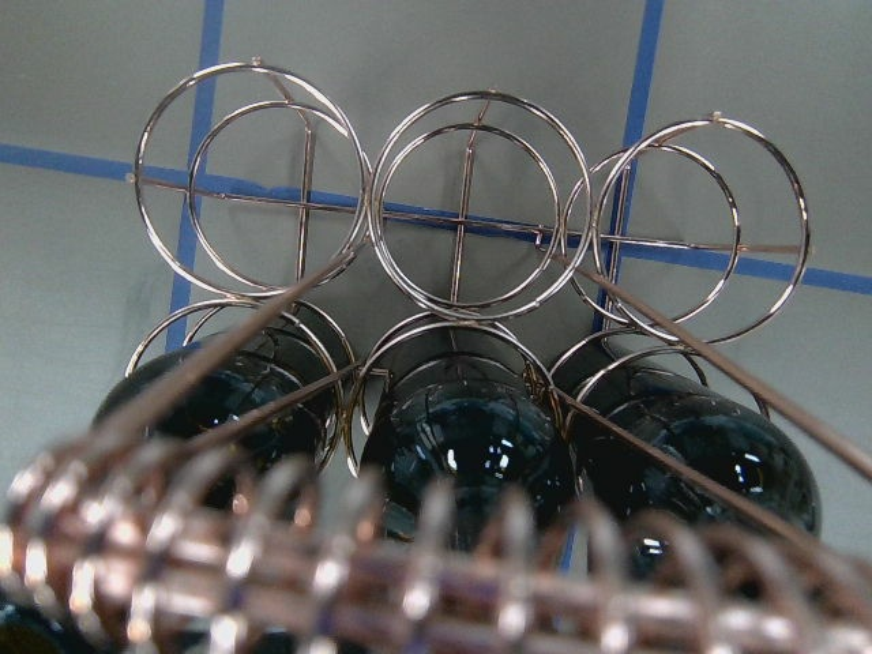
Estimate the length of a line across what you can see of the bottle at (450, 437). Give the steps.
True size: about 6.1 cm
Opposite edges: (371, 465), (547, 404)
Size in the image = sqrt((547 - 371)^2 + (465 - 404)^2) = 186 px
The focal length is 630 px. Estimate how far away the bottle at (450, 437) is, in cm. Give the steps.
Depth = focal length * true size / size in the image = 630 * 6.1 / 186 = 20.7 cm
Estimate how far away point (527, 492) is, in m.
0.182
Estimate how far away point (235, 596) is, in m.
0.108
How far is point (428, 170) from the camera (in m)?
0.346
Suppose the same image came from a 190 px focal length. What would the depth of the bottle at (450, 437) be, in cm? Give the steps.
Depth = focal length * true size / size in the image = 190 * 6.1 / 186 = 6.2 cm
